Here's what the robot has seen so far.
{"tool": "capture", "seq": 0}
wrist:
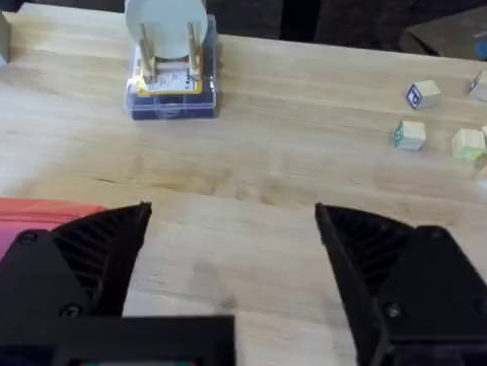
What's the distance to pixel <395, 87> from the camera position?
About 23 inches.
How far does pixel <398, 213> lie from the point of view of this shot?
About 19 inches.
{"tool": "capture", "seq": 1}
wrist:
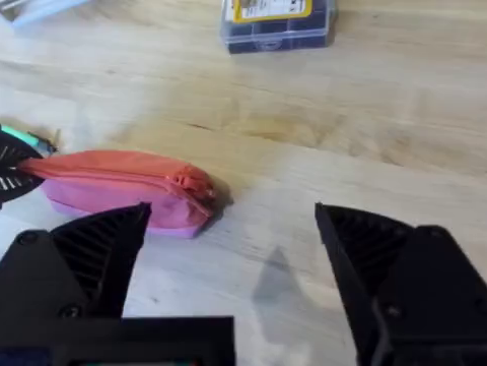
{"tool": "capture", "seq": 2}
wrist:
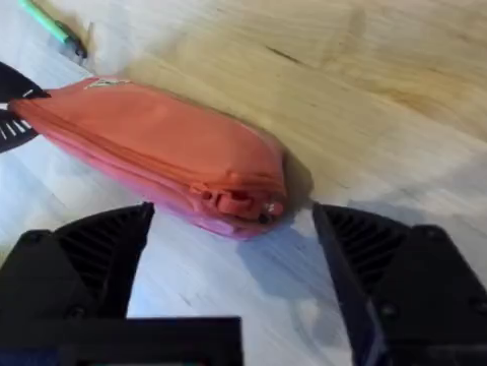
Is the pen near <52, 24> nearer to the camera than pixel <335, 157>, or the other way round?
Pixel <335, 157>.
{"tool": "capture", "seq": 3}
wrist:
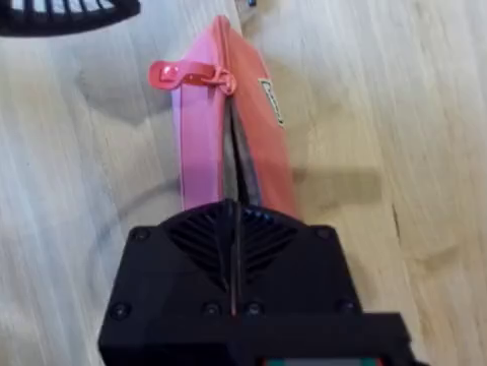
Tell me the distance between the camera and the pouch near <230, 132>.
About 8 inches.
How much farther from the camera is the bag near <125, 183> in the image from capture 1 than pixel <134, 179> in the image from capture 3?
2 inches.
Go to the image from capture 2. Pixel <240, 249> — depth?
About 11 inches.
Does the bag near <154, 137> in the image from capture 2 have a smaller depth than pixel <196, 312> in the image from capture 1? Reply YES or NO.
YES.
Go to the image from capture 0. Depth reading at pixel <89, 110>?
About 22 inches.
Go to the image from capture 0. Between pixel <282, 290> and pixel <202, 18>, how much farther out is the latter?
About 3 inches.
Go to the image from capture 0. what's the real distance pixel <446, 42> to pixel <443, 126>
About 56 inches.
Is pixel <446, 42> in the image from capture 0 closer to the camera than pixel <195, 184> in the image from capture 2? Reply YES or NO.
NO.
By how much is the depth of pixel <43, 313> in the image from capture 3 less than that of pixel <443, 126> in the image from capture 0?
10 inches.
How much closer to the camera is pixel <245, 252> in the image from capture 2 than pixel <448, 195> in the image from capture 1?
3 inches.
